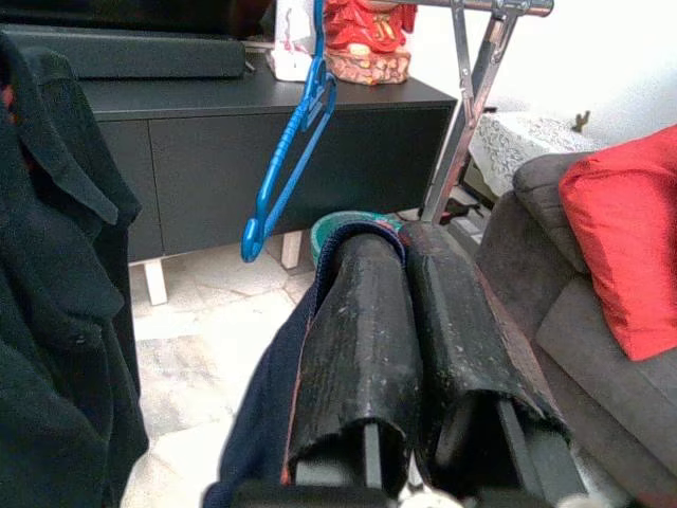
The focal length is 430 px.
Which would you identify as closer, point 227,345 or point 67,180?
point 67,180

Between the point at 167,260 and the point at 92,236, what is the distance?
0.885 m

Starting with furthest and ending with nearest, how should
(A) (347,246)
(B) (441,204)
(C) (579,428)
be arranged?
(C) (579,428) → (B) (441,204) → (A) (347,246)

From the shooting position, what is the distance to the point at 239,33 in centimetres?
97.7

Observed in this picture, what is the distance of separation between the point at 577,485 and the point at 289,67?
3.330ft

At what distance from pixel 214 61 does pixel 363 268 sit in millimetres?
935

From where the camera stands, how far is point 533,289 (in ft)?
2.856

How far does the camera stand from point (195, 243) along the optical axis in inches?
36.22

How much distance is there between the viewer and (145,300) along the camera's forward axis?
3.512 ft

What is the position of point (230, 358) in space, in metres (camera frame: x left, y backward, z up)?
(0.251, -0.987, -0.257)

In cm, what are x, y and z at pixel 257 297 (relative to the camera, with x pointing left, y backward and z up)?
(21.8, -115.0, -13.7)

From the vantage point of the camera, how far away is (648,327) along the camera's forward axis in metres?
0.667

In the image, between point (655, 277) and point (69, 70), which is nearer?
point (69, 70)

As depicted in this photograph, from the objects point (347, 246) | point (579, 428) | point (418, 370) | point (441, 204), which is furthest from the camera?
point (579, 428)

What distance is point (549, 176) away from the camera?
810 millimetres

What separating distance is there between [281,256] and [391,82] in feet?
1.857

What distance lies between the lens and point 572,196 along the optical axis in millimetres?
691

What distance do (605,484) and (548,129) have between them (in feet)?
3.853

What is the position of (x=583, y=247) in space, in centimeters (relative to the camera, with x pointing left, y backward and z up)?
(-40.8, -71.4, -0.1)

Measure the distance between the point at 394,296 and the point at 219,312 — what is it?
42.56 inches

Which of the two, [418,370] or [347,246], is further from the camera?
[347,246]

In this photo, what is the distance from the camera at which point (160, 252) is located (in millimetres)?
891

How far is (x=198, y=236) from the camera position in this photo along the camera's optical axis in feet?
2.998
